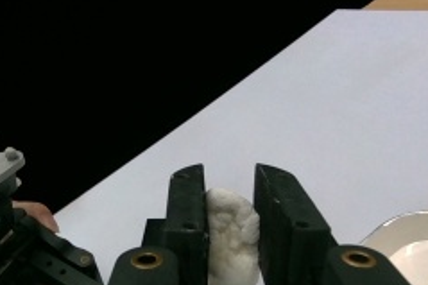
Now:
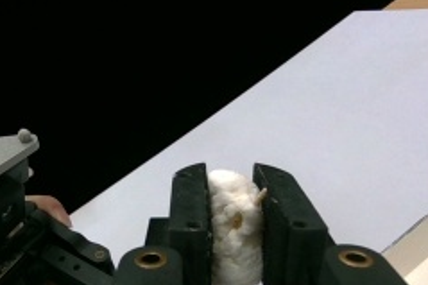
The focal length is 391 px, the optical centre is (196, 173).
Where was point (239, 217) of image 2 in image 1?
moved
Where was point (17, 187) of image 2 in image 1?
[5, 200]
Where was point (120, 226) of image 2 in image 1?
[107, 223]
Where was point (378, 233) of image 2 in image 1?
[344, 236]
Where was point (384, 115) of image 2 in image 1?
[357, 119]
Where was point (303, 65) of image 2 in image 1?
[286, 63]
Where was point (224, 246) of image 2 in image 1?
moved
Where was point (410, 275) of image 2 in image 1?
hidden
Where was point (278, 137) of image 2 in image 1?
[258, 137]
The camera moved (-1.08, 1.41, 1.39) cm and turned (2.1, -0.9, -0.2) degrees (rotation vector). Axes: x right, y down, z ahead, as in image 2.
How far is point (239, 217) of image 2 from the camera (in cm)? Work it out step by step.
In image 1: it moved, so can't triangulate
Depth by eye ≈ 9.3 cm
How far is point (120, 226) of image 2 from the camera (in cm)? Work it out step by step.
In image 1: (107, 223)
Lens distortion: small
Without the rotation = (107, 223) rotated by (-2.1, 0.9, 0.2) degrees = (113, 237)
Disparity in y = 237 - 226 = 11 px
Pixels from centre = 237 - 173 = 64 px
Depth = (focal length · move down - pixels from centre · move ahead) / disparity = (391 · 1.41 - 64 · 1.39) / 11 = (551.31 - 88.96) / 11 = 462.35 / 11 = 42.0 cm
